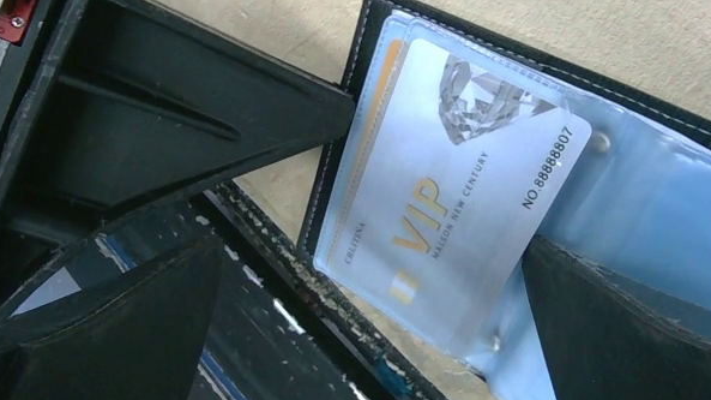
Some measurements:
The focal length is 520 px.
Is the card holder at (688, 207) on the left or right of the gripper as seen in the photo? Use a full sentence.
The card holder at (688, 207) lies to the gripper's right.
